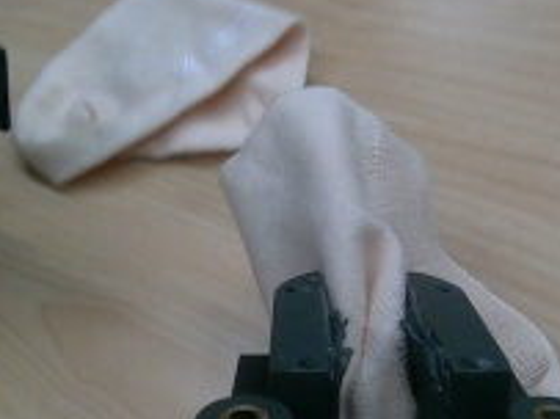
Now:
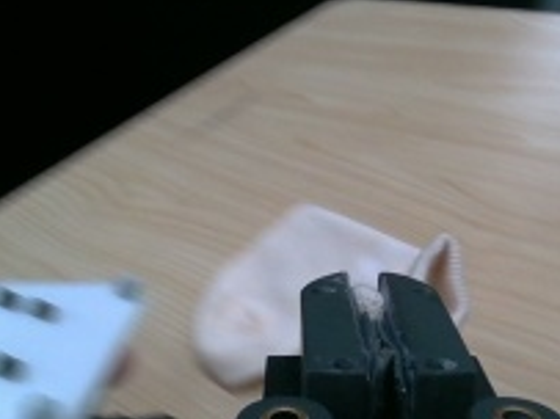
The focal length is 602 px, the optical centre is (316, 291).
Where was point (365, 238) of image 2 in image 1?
[222, 6]
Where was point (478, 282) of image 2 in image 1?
[354, 59]
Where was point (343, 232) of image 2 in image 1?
[192, 2]
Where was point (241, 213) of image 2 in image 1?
[79, 11]
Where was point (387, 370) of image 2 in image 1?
on the gripper
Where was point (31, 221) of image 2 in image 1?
out of view
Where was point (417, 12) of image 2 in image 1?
out of view
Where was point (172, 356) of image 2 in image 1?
out of view
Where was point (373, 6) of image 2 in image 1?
out of view
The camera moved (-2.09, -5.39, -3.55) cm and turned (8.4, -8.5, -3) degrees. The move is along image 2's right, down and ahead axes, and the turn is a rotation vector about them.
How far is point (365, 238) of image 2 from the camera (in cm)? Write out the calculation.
In image 1: (222, 6)
Lens distortion: small
Without the rotation = (222, 6) rotated by (-8.4, 8.5, 3) degrees = (327, 108)
Disparity in y = 108 - 238 = -130 px
Pixels from centre = 108 - 291 = -183 px
Depth = (focal length * move down - pixels from centre * move ahead) / disparity = (602 * (-5.39) - (-183) * (-3.55)) / (-130) = (-3244.78 - 649.65) / (-130) = -3894.43 / (-130) = 30.0 cm
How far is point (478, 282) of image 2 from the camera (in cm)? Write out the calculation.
In image 1: (354, 59)
Lens distortion: small
Without the rotation = (354, 59) rotated by (-8.4, 8.5, 3) degrees = (451, 156)
Disparity in y = 156 - 282 = -126 px
Pixels from centre = 156 - 291 = -135 px
Depth = (focal length * move down - pixels from centre * move ahead) / disparity = (602 * (-5.39) - (-135) * (-3.55)) / (-126) = (-3244.78 - 479.25) / (-126) = -3724.03 / (-126) = 29.6 cm
